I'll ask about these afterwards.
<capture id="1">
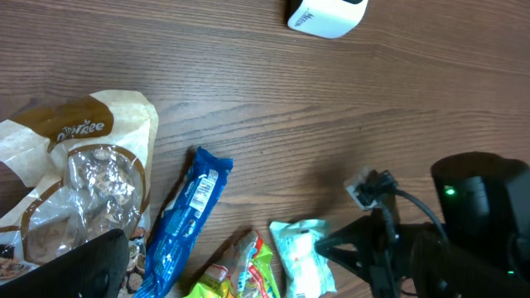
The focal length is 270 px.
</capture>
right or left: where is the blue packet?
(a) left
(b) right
a
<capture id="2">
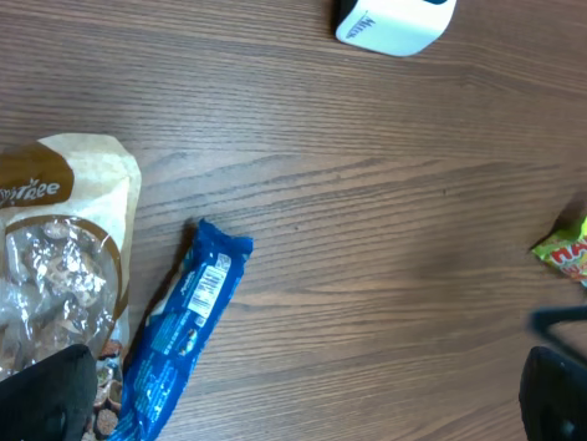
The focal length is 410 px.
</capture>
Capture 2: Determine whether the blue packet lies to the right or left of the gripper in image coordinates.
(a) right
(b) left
b
